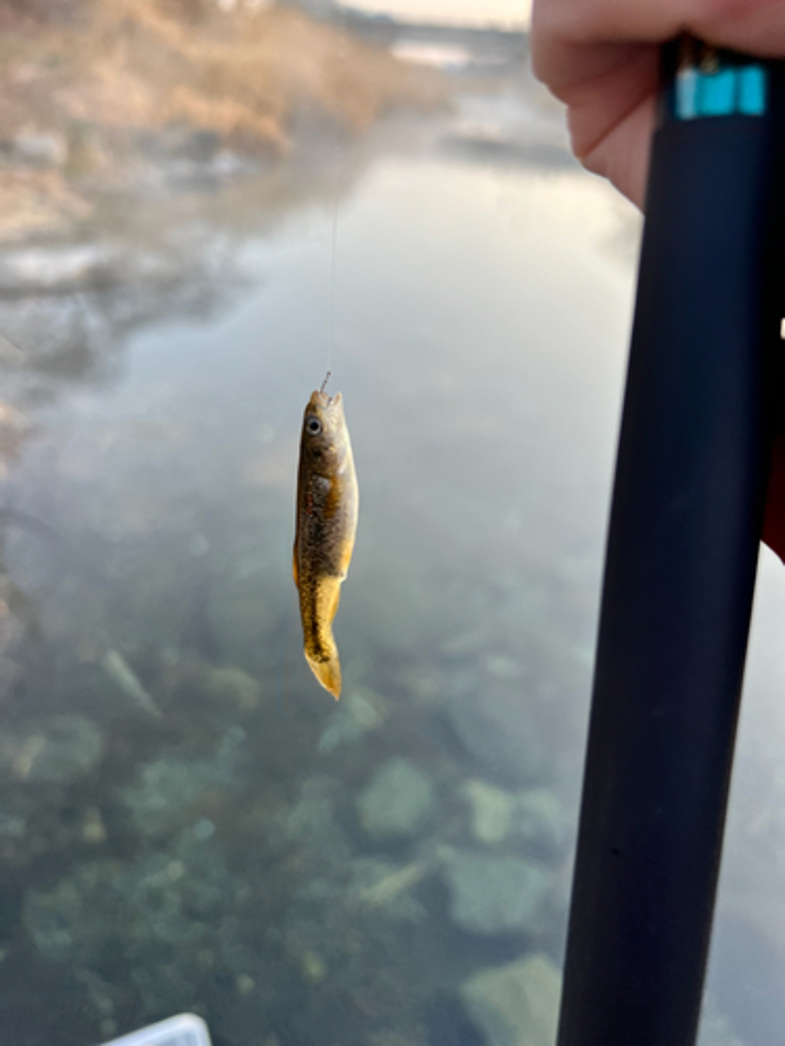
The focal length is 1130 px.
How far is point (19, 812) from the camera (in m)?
1.151
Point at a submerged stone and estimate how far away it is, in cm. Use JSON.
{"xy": [492, 892], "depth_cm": 110.7}
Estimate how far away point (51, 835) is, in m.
1.122
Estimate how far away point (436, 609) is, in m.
1.554
